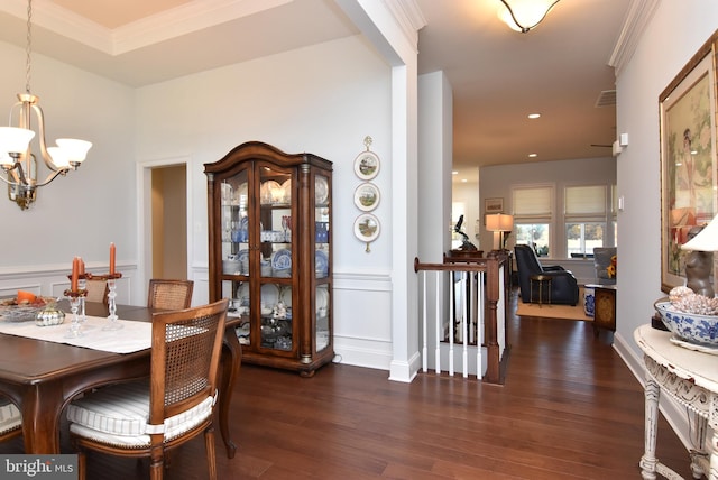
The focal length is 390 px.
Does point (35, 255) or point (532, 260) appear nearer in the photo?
point (35, 255)

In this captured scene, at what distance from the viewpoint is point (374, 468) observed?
1931 mm

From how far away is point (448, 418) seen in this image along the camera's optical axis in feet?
8.02

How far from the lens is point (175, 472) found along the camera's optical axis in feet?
6.23

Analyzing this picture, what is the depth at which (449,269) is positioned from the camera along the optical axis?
323 cm

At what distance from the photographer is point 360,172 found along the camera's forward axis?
11.6 feet

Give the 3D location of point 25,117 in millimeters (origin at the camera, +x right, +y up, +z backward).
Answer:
(-2073, 763, -2438)

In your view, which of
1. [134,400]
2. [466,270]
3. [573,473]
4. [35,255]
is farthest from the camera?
[35,255]

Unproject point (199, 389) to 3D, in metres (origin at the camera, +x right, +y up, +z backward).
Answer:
(-0.67, -0.63, -1.64)

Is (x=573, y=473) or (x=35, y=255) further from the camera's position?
(x=35, y=255)

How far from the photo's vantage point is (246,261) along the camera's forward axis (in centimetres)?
357

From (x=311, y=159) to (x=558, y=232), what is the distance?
7203 mm

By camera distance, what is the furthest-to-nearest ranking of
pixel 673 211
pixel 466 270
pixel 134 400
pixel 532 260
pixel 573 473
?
1. pixel 532 260
2. pixel 466 270
3. pixel 673 211
4. pixel 573 473
5. pixel 134 400

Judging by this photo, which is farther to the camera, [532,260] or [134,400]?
[532,260]

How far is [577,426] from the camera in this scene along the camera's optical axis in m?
2.34

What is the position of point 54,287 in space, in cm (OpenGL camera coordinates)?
(-301, -47, -388)

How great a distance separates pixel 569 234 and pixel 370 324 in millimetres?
6801

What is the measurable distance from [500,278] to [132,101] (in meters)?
4.58

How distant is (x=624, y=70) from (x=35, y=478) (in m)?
4.85

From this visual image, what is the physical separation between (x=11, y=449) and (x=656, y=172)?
4252mm

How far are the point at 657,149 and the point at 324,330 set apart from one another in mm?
2873

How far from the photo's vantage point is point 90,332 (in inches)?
72.9

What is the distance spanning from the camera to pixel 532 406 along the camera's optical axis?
2.62 meters
